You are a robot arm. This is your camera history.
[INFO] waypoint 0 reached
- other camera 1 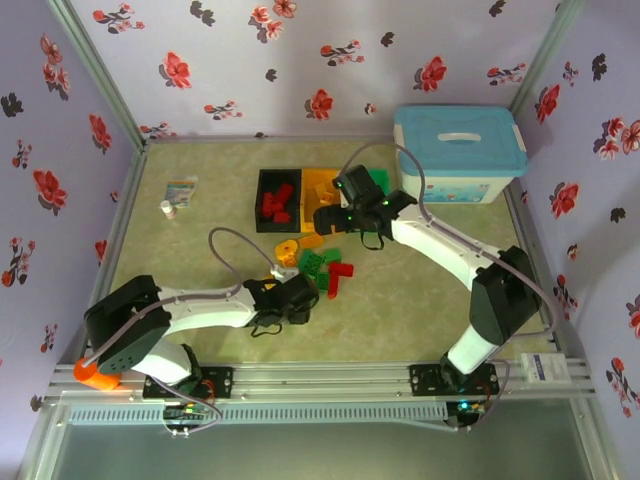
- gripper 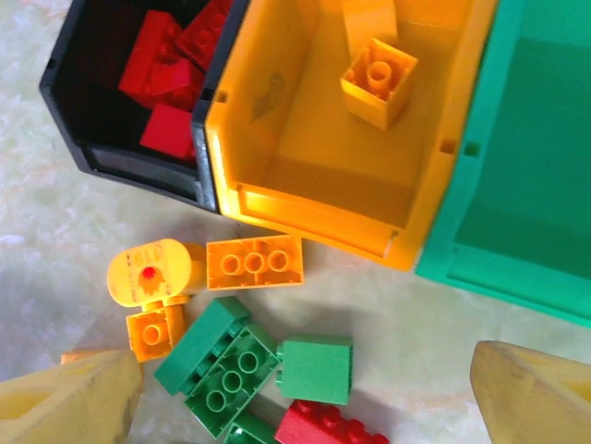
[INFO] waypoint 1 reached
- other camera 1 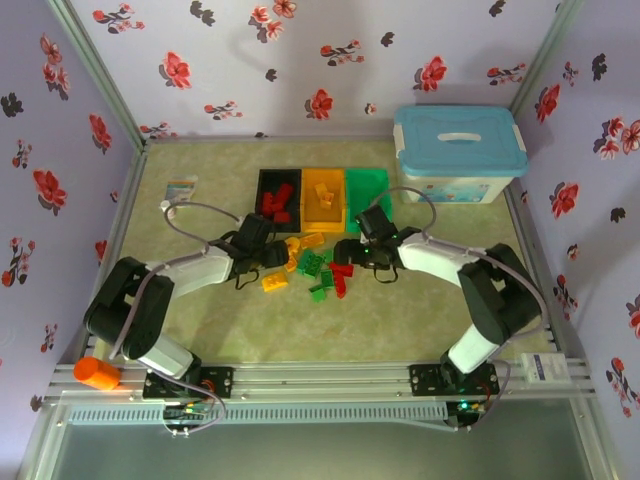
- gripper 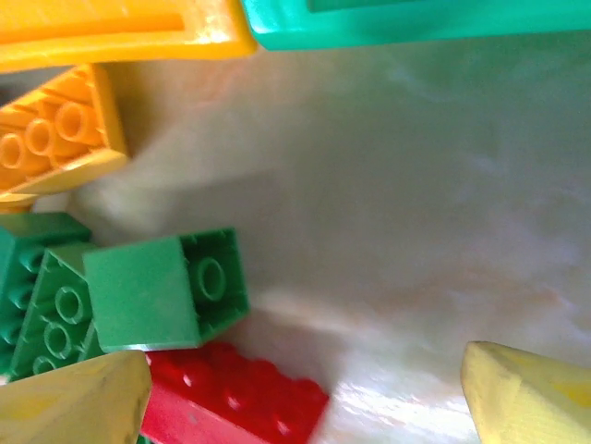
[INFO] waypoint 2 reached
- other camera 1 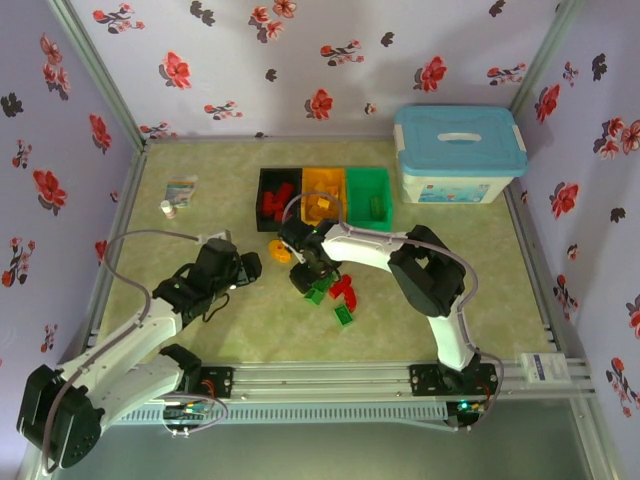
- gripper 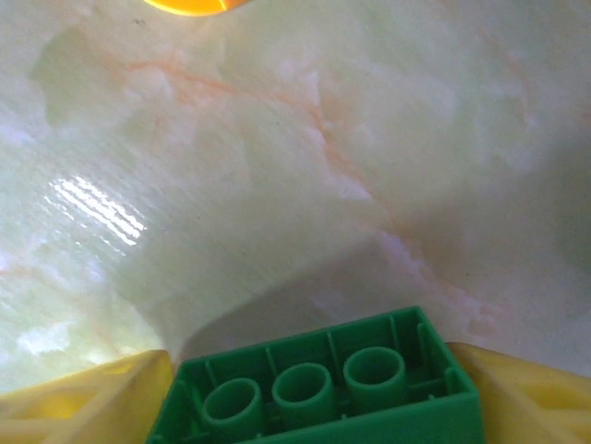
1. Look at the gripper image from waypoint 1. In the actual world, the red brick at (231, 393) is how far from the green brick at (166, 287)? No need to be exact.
4 centimetres.
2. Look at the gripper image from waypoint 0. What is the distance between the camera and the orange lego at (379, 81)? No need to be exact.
20 centimetres.
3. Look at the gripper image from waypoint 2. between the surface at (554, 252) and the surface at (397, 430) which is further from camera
The surface at (554, 252).
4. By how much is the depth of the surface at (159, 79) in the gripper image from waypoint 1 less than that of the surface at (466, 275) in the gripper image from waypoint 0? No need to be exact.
5 centimetres.
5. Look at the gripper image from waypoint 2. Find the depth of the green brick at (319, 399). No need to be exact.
7 centimetres.
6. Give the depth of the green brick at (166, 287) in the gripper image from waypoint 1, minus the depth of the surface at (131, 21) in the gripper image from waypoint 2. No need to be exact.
3 centimetres.
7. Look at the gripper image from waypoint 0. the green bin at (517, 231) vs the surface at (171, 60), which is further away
The surface at (171, 60).
